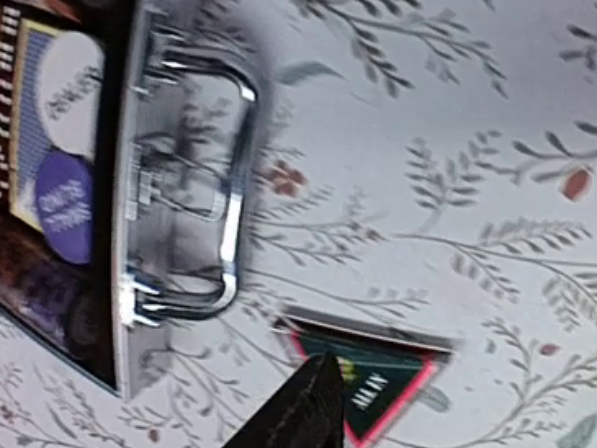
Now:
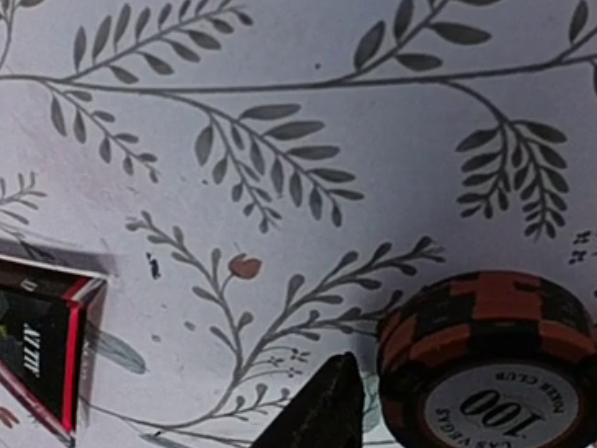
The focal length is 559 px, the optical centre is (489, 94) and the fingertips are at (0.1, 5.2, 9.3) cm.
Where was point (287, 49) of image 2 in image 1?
out of view
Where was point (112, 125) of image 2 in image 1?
[496, 272]
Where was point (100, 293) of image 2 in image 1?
[441, 360]
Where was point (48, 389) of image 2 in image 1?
[366, 419]
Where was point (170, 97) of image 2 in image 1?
[538, 263]
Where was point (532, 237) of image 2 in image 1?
out of view
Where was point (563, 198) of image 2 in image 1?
out of view
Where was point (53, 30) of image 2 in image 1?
[469, 220]
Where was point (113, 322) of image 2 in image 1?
[441, 379]
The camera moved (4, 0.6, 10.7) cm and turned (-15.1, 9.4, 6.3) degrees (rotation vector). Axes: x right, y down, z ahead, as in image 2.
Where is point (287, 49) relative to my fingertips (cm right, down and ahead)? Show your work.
Match in image 1: out of view, so can't triangulate
Estimated depth ~ 7.8 cm
Right of the camera ~ -3.0 cm
Down from the camera ~ -0.7 cm
Offset = (right, down, depth) - fingertips = (-3.0, -0.7, 7.8) - (0.1, 5.2, 9.3) = (-3.1, -5.9, -1.5) cm
Between the fingers? no
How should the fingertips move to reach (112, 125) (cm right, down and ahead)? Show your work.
Match in image 1: (496, 272)
Lens distortion: too large to triangulate
Estimated depth ~ 8.0 cm
Right of the camera ~ -6.5 cm
Down from the camera ~ 0.5 cm
Offset = (right, down, depth) - fingertips = (-6.5, 0.5, 8.0) - (0.1, 5.2, 9.3) = (-6.6, -4.7, -1.3) cm
Between the fingers? no
